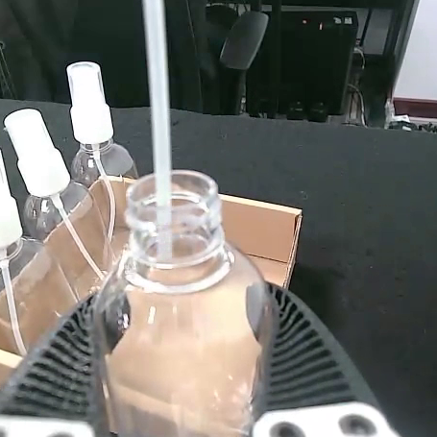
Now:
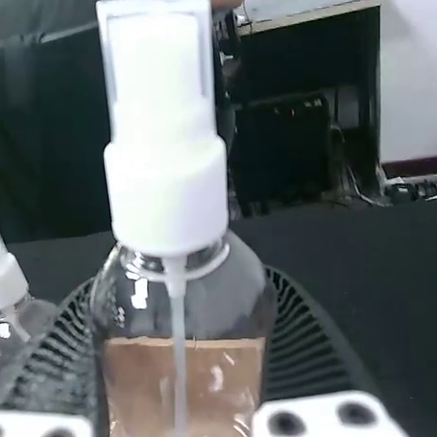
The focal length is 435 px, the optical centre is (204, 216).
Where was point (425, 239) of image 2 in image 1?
[416, 166]
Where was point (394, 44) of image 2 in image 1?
out of view
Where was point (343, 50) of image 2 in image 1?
out of view
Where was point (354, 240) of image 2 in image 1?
[358, 157]
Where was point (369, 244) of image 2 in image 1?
[369, 162]
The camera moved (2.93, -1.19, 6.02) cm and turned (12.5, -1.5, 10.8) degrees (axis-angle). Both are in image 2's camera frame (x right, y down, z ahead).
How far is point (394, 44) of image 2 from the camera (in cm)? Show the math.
Match in image 1: out of view, so can't triangulate
Depth ≈ 143.0 cm
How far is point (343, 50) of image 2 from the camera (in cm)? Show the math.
Match in image 1: out of view, so can't triangulate
Depth ≈ 147.8 cm
